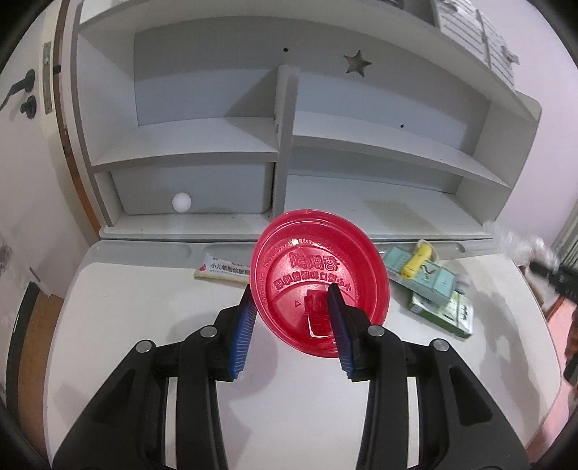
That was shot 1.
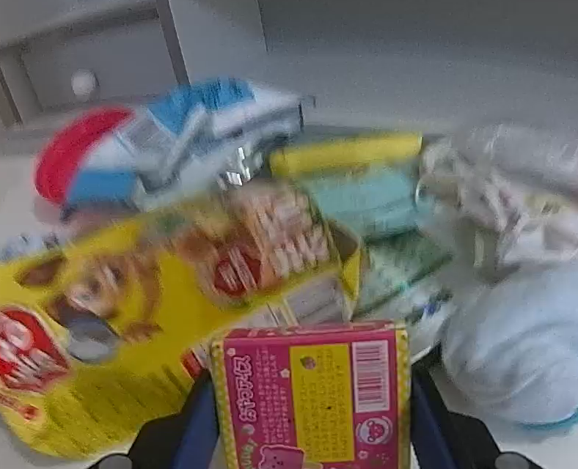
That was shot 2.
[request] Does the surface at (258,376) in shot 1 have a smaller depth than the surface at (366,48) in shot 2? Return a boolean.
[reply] True
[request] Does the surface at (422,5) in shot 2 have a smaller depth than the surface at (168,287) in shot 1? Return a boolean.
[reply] False
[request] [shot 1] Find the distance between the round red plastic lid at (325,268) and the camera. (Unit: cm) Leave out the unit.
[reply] 13.9
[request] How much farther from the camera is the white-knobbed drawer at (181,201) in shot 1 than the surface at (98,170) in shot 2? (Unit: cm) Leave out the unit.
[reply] 8.3
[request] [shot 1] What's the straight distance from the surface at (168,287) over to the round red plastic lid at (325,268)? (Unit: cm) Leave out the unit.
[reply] 17.2
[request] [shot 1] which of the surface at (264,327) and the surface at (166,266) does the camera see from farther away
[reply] surface at (166,266)
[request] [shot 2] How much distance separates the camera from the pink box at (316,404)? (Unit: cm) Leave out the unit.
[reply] 9.7
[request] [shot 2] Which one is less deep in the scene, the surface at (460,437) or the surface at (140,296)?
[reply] surface at (460,437)
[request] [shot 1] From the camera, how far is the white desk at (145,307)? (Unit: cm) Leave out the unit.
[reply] 18.8
